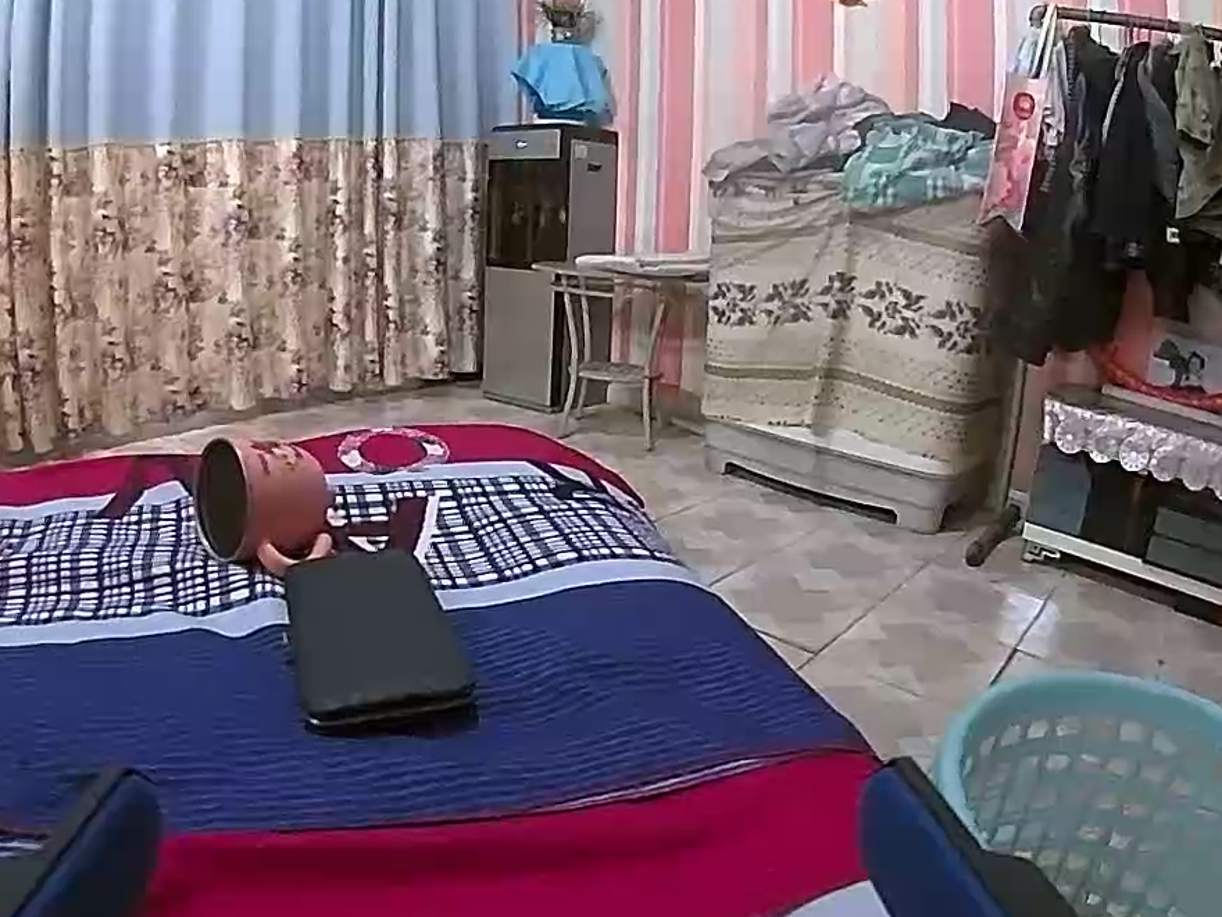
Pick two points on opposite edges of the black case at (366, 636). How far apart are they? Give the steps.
Real size ≈ 7.9 cm
Edges: (292, 651), (446, 622)
Size in pixels = √((446 − 292)² + (651 − 622)²) = 157 px
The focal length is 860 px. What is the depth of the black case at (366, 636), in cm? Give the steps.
Depth = focal length × real size ÷ size in pixels = 860 × 7.9 ÷ 157 = 43.3 cm
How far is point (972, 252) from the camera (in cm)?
171.2
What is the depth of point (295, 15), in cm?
246.1
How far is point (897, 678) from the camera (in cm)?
136.1
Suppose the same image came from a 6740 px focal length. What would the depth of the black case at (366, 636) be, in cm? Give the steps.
Depth = focal length × real size ÷ size in pixels = 6740 × 7.9 ÷ 157 = 339.1 cm
